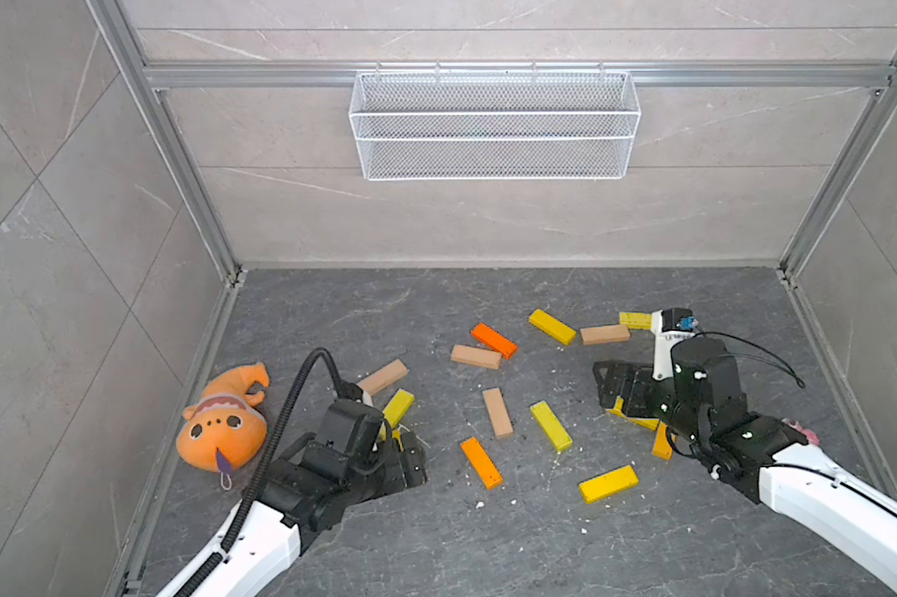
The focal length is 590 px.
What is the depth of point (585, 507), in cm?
90.7
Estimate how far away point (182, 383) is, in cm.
109.9
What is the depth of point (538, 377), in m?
1.061
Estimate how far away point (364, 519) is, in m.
0.898
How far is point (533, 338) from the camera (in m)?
1.114
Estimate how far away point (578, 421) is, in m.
1.004
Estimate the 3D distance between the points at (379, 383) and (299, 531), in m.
0.508
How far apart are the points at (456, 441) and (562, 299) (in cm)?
37.6
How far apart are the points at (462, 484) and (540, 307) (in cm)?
38.7
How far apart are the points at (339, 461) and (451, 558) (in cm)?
33.4
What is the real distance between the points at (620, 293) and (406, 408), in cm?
49.2
